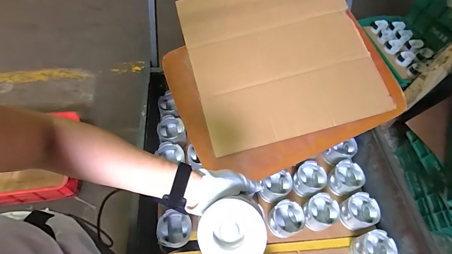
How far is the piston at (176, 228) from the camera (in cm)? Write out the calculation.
Opposite edges: (172, 209), (172, 248)
True size ≈ 10.9 cm
Size in the image = 248 - 209 = 39 px
Focal length ≈ 260 px
Distance = focal length · true size / size in the image = 260 · 10.9 / 39 = 72.7 cm
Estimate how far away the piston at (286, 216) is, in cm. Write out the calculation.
Opposite edges: (286, 199), (286, 238)
True size ≈ 11.3 cm
Size in the image = 238 - 199 = 39 px
Distance = focal length · true size / size in the image = 260 · 11.3 / 39 = 75.3 cm
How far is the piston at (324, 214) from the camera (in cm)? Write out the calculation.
Opposite edges: (320, 192), (320, 231)
True size ≈ 11.4 cm
Size in the image = 231 - 192 = 39 px
Distance = focal length · true size / size in the image = 260 · 11.4 / 39 = 76.0 cm
